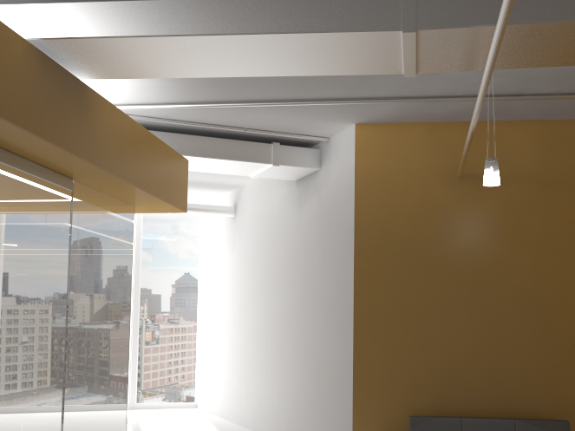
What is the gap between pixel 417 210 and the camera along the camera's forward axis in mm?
9889

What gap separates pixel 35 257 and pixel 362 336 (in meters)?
4.36

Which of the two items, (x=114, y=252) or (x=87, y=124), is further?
(x=114, y=252)

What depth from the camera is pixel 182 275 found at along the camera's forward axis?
682 inches

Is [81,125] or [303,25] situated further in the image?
[81,125]

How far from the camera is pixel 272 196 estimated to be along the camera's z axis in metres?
13.1

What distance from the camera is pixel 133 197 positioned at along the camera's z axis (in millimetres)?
8959

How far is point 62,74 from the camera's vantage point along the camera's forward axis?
21.8 feet

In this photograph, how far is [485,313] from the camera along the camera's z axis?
956cm

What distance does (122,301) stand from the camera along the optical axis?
30.2ft

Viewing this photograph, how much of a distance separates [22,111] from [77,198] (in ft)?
7.11

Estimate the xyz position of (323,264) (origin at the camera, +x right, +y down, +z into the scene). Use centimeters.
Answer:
(52, 70, 1084)

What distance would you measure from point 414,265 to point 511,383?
6.21 feet

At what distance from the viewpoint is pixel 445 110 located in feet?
31.1

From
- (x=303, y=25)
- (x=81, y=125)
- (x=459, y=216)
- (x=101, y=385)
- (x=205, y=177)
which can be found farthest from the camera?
(x=205, y=177)

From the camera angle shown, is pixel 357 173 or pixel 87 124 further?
pixel 357 173

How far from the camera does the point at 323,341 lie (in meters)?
10.7

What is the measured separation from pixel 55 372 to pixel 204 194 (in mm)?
8679

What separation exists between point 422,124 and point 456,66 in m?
3.57

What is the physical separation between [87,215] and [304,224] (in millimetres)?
4141

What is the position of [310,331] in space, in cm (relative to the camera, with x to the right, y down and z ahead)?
(34, 169, 1112)

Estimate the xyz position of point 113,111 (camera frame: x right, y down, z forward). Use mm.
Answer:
(-1715, -1021, 7719)

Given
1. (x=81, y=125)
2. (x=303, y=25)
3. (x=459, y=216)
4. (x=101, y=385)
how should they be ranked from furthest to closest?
(x=459, y=216)
(x=101, y=385)
(x=81, y=125)
(x=303, y=25)
